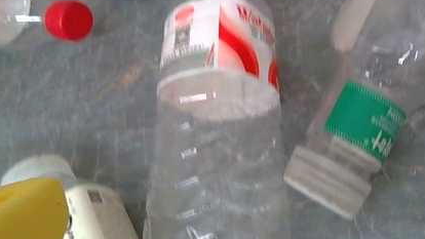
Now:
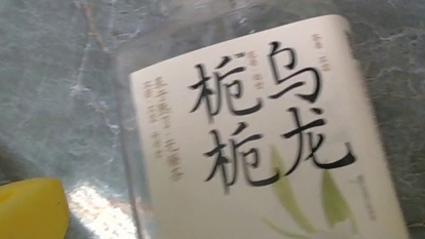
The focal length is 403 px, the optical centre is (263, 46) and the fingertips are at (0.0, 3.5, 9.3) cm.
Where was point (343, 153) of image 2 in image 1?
out of view
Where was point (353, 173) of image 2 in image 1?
out of view
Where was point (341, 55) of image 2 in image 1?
[80, 204]
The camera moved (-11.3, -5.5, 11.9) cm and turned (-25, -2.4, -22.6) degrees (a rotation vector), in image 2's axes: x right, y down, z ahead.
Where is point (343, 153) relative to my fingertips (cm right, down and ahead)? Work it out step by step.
In image 1: out of view, so can't triangulate
Depth by eye ≈ 9.6 cm
Right of the camera = (x - centre x) * depth / focal length = (343 - 263) * 9.6 / 403 = 1.9 cm
Down from the camera = (y - centre y) * depth / focal length = (153 - 46) * 9.6 / 403 = 2.5 cm
Offset = (right, down, depth) - fingertips = (1.9, 2.5, 9.6) - (0.0, 3.5, 9.3) = (1.9, -1.0, 0.3) cm
Is that point where the fingertips would close? maybe
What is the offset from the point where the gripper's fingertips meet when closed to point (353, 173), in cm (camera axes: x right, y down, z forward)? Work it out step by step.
In image 1: out of view, so can't triangulate
Depth by eye ≈ 9.5 cm
Right of the camera = (x - centre x) * depth / focal length = (353 - 263) * 9.5 / 403 = 2.1 cm
Down from the camera = (y - centre y) * depth / focal length = (173 - 46) * 9.5 / 403 = 3.0 cm
Offset = (right, down, depth) - fingertips = (2.1, 3.0, 9.5) - (0.0, 3.5, 9.3) = (2.1, -0.5, 0.2) cm
Is that point where the fingertips would close? maybe
